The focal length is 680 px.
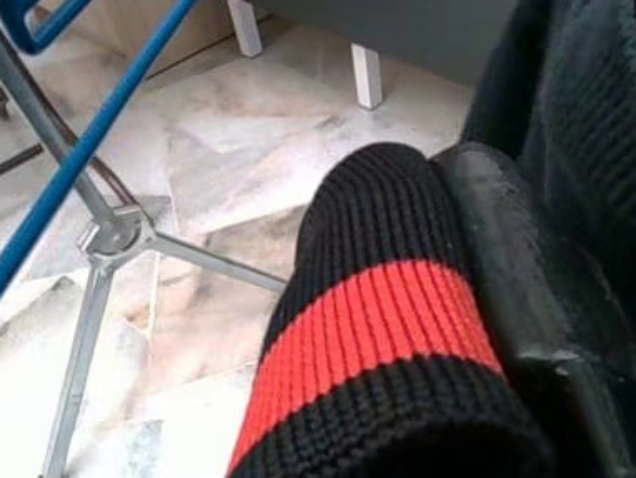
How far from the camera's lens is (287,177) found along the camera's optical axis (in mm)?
1240

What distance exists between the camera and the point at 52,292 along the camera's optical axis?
1.141 meters

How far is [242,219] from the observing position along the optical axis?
1.183 meters

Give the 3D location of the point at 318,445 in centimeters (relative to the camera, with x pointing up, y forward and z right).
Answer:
(-2.0, 6.7, 0.0)

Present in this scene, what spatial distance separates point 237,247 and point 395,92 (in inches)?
19.24

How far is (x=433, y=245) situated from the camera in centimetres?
6.5

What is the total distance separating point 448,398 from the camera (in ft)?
0.219

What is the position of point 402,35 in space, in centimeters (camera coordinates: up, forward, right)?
(31.8, 103.8, 13.1)

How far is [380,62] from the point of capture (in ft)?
4.743

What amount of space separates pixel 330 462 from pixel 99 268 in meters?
0.781

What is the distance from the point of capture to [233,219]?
1.186 metres

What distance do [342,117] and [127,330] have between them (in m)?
0.588

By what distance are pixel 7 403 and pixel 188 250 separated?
38.9 cm

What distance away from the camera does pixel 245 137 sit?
134.2 centimetres

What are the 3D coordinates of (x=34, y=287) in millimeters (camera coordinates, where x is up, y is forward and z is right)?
(-80, 1154, -477)

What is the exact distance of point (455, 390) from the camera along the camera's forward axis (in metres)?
0.067

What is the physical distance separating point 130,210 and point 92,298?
11.4 cm

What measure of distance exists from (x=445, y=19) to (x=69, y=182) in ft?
2.563
